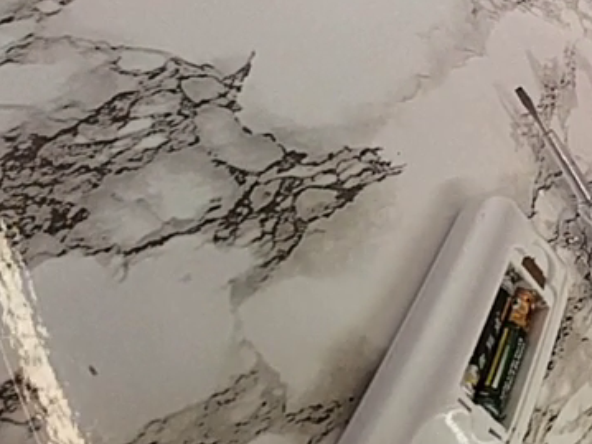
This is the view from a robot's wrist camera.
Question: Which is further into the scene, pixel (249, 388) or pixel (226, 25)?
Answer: pixel (226, 25)

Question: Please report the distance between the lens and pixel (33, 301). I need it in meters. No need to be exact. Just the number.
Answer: 0.11

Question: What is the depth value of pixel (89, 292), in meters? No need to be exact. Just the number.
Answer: 0.11

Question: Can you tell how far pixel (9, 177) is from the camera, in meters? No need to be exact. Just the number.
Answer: 0.11

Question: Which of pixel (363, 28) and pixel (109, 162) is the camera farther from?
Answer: pixel (363, 28)

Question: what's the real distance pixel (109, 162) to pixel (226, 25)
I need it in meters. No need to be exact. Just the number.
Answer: 0.06

